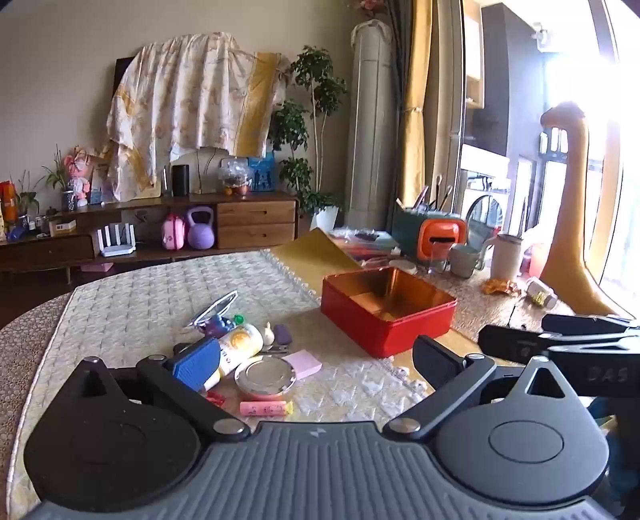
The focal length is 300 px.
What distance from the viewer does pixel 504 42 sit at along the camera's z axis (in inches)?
67.29

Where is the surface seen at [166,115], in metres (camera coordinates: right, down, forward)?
(-0.984, -0.992, 1.599)

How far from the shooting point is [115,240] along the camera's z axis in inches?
66.87

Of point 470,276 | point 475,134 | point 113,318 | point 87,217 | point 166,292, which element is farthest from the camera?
point 475,134

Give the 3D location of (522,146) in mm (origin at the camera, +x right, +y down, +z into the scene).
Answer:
(1897, -1111, 2129)

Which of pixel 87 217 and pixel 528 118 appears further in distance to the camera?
pixel 528 118

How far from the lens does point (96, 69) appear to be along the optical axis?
4.297 feet

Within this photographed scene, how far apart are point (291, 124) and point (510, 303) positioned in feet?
5.392

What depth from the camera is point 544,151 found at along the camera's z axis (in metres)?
2.236

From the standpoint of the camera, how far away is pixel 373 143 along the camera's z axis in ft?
6.102

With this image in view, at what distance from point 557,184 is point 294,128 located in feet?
8.755

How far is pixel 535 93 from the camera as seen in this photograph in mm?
1969

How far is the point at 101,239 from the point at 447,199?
230.8 centimetres

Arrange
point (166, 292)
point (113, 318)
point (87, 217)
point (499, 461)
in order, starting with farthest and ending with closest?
1. point (87, 217)
2. point (166, 292)
3. point (113, 318)
4. point (499, 461)

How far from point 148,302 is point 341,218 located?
1.808 m

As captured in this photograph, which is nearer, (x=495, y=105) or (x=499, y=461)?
(x=499, y=461)

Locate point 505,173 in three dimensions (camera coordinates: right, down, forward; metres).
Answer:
(1.595, -0.789, 2.094)

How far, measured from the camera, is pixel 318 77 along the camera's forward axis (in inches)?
67.09

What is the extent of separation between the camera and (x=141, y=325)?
456 millimetres

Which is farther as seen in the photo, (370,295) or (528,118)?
(528,118)

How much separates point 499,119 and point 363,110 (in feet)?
4.369

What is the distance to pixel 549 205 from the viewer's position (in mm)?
2393

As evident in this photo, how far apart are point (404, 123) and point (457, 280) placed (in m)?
1.367
